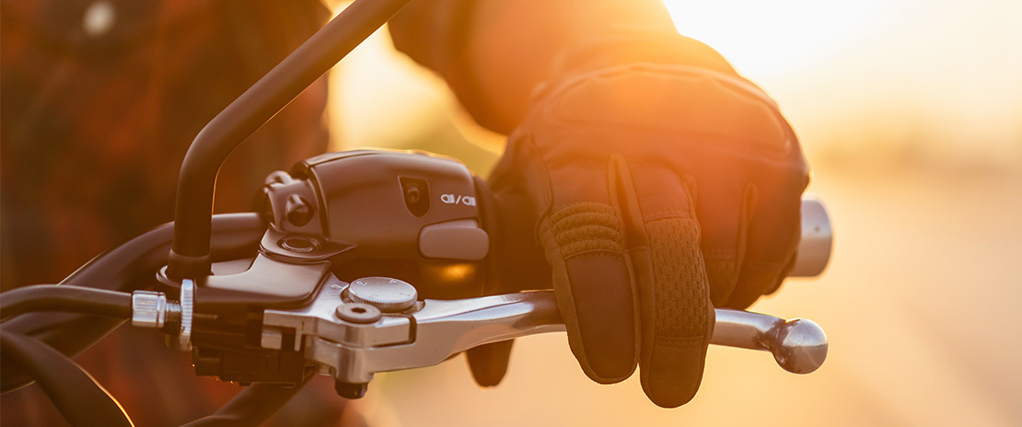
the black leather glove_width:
11 cm.
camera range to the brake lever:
34 cm.
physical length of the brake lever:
16 cm.
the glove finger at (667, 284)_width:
2 cm.
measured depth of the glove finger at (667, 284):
37 cm.
